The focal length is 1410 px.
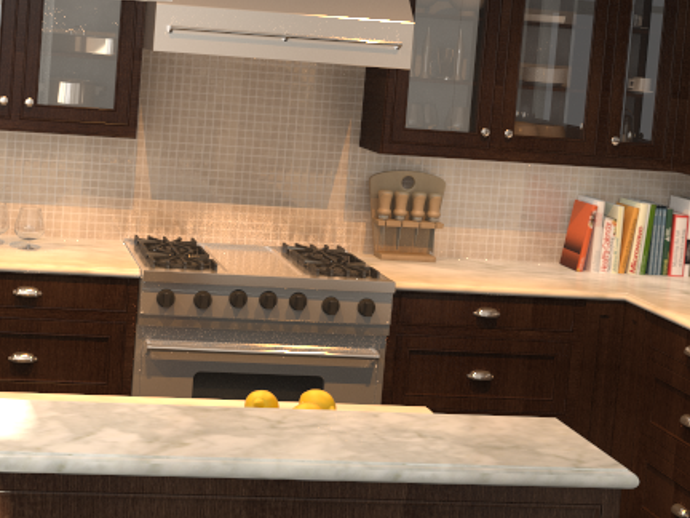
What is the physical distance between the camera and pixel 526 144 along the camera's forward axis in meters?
5.53

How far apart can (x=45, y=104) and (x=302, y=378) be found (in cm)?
136

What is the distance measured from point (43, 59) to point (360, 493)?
3.10 metres

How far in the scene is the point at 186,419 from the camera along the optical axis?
8.06ft

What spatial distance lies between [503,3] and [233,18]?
3.74 feet

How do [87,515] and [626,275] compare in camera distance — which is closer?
[87,515]

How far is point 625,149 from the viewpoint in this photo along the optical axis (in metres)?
5.64

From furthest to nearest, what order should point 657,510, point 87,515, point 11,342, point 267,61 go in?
point 267,61 > point 657,510 > point 11,342 > point 87,515

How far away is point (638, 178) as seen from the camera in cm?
600

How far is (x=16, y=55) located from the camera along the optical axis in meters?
4.98

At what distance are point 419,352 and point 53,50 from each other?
1728mm

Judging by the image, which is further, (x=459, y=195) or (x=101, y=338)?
(x=459, y=195)

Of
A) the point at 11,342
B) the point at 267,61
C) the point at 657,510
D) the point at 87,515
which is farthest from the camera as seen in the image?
the point at 267,61

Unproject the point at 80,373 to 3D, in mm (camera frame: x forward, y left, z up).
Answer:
(4945, 928, -403)

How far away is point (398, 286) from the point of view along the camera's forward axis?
16.9ft

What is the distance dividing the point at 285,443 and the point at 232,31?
2.70 metres

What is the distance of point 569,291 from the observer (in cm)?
533

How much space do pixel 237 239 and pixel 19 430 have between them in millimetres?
3349

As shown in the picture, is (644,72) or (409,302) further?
(644,72)

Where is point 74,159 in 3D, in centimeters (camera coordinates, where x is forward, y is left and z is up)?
(539, 105, 38)

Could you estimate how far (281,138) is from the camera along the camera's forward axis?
18.3ft

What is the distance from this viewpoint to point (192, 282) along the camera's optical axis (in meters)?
4.90

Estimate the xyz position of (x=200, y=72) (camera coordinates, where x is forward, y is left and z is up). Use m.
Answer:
(5.46, 0.56, 0.73)
